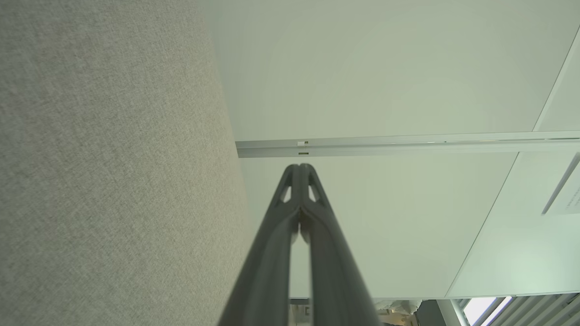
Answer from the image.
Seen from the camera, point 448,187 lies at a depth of 89.3 centimetres.
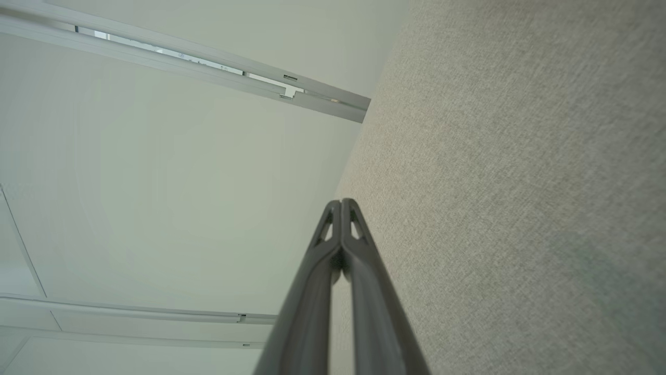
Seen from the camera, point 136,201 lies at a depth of 72.7 centimetres.
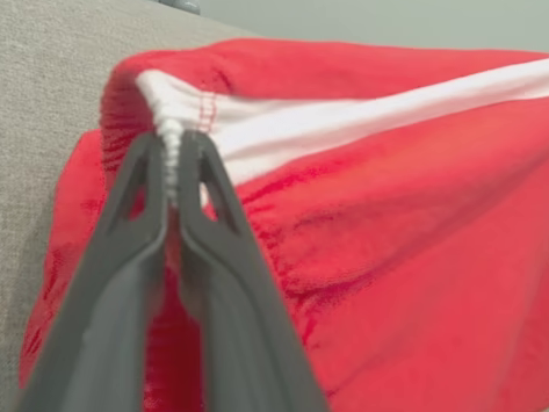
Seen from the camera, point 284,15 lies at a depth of 81.2 centimetres.
